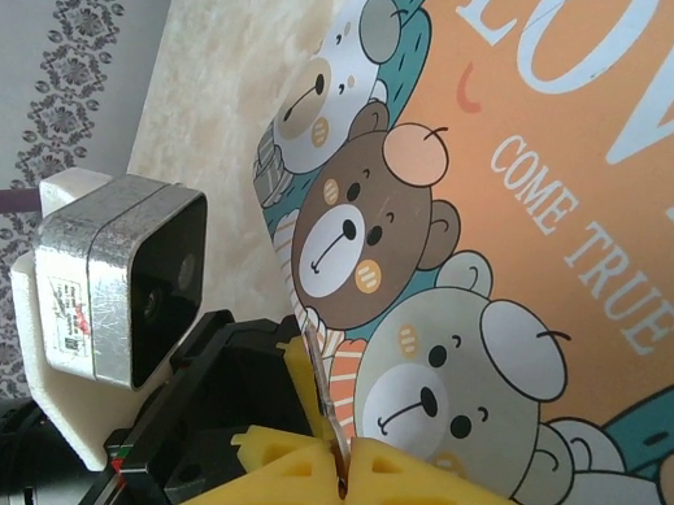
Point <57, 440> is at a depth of 16.1 cm.
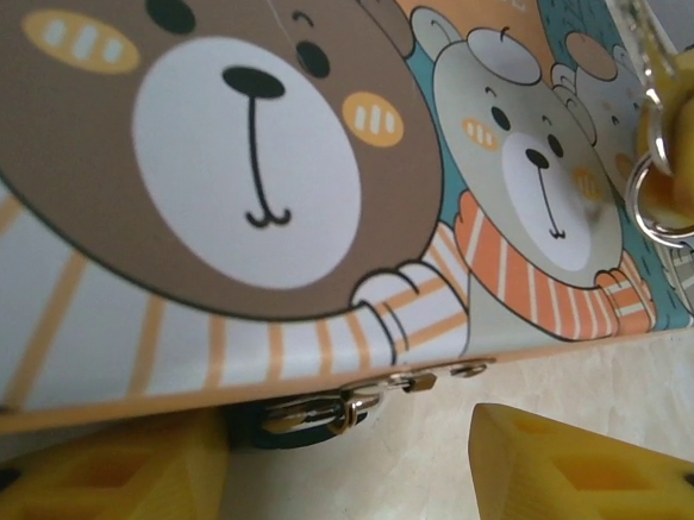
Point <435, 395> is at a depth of 14.0 cm.
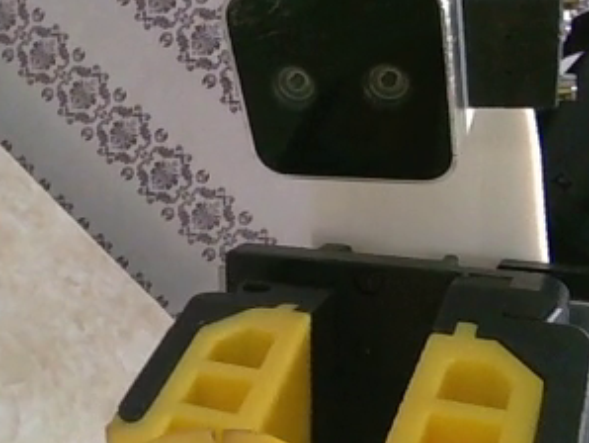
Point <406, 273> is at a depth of 15.8 cm.
